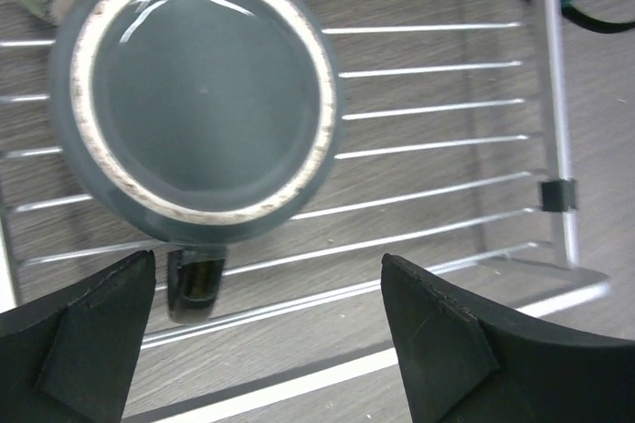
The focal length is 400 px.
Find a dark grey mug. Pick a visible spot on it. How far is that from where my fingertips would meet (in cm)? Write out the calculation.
Where the fingertips would meet: pixel (267, 263), depth: about 14.9 cm
Dark grey mug: pixel (201, 104), depth: about 10.7 cm
Ahead = object depth - fingertip depth = 10.7 - 14.9 = -4.2 cm
Right of the fingertips: about -1.7 cm
Down from the fingertips: about -4.8 cm
Distance = sqrt(ahead^2 + right^2 + down^2) = sqrt((-4.2)^2 + (-1.7)^2 + (-4.8)^2) = 6.6 cm
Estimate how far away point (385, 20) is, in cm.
26.9
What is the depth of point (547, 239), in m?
0.324
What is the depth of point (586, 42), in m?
0.327
